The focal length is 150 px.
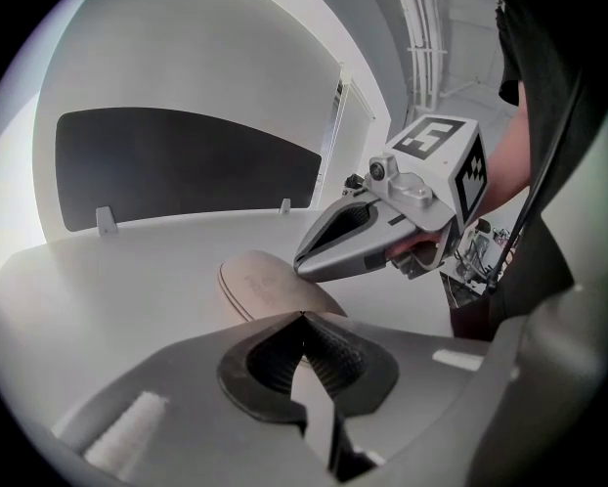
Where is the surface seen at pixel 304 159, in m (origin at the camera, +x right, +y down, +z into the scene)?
(0.001, -0.321, 0.520)

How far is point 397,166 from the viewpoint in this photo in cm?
10.8

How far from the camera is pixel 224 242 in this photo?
273 mm

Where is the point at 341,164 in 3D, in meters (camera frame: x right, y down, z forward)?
(0.328, -0.689, 1.174)

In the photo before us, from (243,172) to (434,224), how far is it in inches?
17.04

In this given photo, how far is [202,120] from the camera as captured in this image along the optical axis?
22.9cm

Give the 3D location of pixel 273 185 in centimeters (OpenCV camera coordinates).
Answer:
(-10.4, -19.7, 47.4)

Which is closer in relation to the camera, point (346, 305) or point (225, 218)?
point (346, 305)

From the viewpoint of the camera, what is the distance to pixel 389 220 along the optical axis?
105mm

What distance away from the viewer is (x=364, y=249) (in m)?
0.103

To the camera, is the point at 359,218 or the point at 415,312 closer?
the point at 359,218

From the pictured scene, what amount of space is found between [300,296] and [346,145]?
138.2cm

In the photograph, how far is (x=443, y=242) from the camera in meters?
0.085

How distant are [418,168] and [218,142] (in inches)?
15.65

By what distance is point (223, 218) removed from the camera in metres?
0.370

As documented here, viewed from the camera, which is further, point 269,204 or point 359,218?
point 269,204

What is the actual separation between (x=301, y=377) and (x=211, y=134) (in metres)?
0.456

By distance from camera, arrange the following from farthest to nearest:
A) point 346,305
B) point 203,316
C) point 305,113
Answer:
point 305,113 > point 346,305 > point 203,316

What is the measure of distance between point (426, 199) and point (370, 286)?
21.0 centimetres

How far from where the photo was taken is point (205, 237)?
27.0 centimetres

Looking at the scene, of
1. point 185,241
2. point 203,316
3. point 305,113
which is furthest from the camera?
point 305,113

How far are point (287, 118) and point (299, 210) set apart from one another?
1.509 feet

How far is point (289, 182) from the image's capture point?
20.55 inches
